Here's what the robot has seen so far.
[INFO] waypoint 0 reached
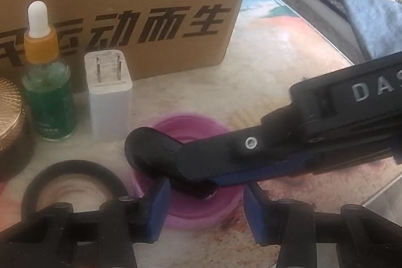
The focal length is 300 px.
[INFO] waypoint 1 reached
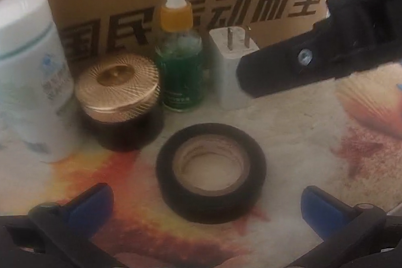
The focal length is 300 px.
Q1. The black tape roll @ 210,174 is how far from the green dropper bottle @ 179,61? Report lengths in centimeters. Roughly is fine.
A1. 7 centimetres

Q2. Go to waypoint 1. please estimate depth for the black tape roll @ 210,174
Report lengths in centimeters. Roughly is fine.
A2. 18 centimetres

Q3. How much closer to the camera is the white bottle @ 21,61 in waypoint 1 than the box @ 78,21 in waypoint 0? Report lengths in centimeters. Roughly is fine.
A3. 4 centimetres

